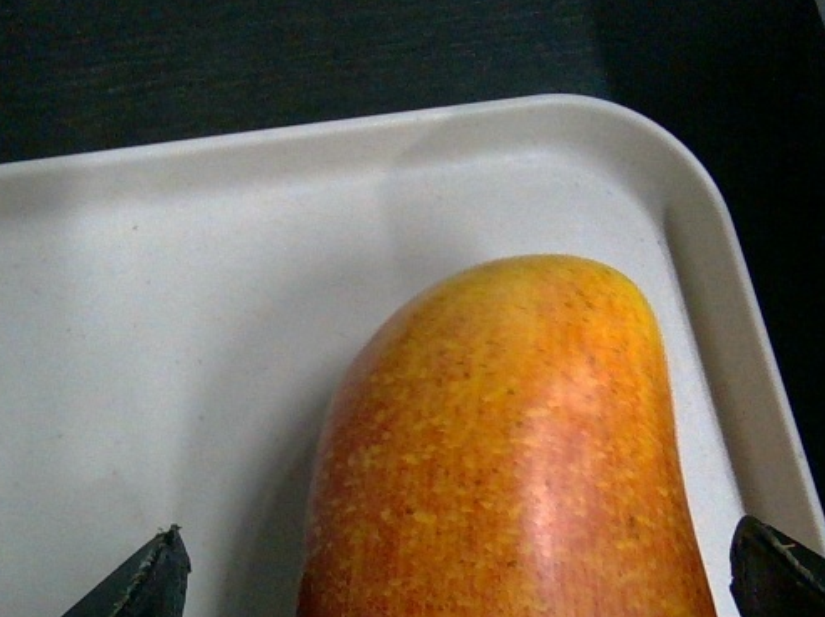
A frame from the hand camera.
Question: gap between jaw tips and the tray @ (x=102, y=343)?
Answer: About 8.3 cm from the tray @ (x=102, y=343).

